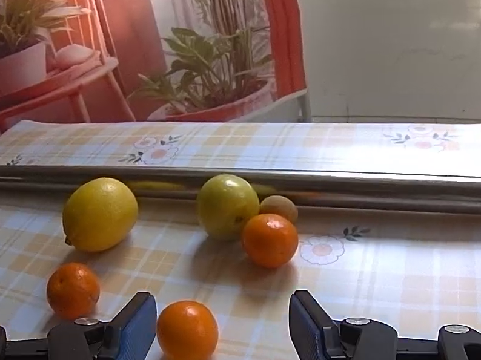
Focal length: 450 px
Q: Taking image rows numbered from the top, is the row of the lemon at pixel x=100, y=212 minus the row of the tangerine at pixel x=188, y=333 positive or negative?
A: negative
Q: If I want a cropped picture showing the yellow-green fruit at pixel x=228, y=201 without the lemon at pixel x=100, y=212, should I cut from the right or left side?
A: left
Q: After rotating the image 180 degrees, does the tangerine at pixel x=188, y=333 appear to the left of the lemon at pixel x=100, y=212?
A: yes
